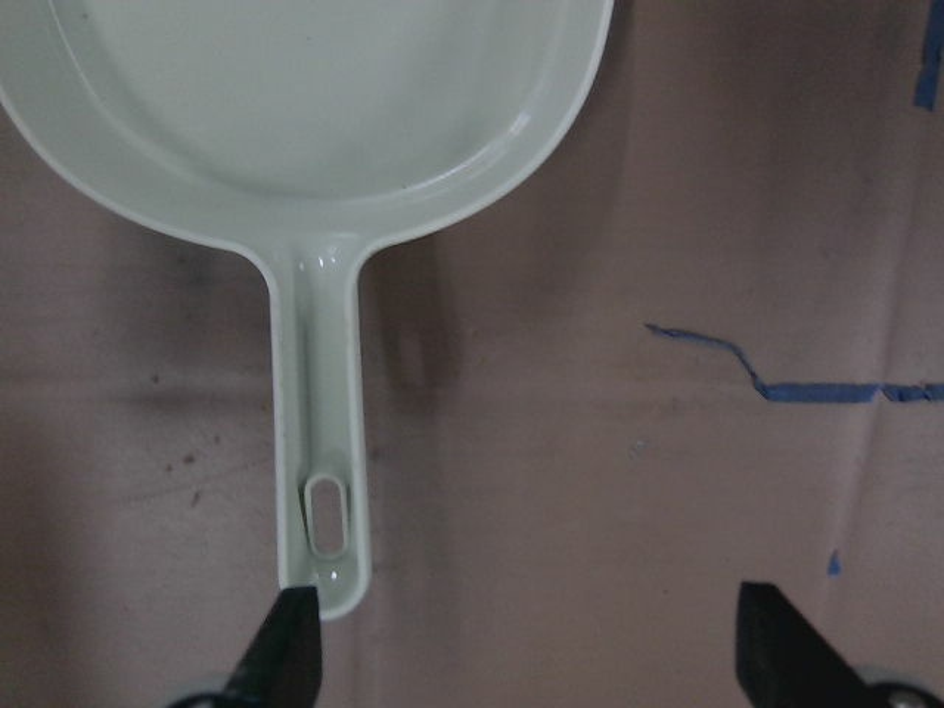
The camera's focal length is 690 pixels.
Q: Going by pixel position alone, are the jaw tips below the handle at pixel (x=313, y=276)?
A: Yes
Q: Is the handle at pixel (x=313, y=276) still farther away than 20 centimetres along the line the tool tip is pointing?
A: No
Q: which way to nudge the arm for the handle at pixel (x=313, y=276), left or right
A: Left
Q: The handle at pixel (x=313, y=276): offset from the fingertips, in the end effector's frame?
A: Left by 6.8 centimetres, up by 7.5 centimetres and forward by 8.7 centimetres
